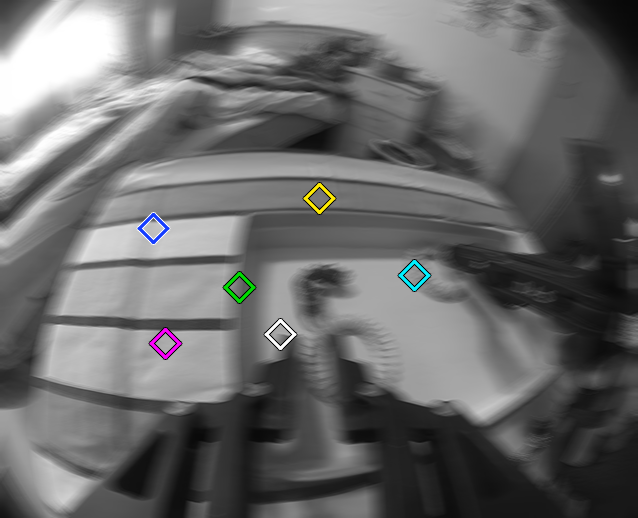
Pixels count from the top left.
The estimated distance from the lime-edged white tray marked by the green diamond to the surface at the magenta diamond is 60 mm.
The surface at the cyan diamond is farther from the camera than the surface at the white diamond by 41 mm.
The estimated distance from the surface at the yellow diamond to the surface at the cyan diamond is 112 mm.
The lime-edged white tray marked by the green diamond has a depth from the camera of 127 mm.
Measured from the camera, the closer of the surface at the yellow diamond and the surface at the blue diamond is the surface at the blue diamond.
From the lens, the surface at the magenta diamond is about 123 mm away.
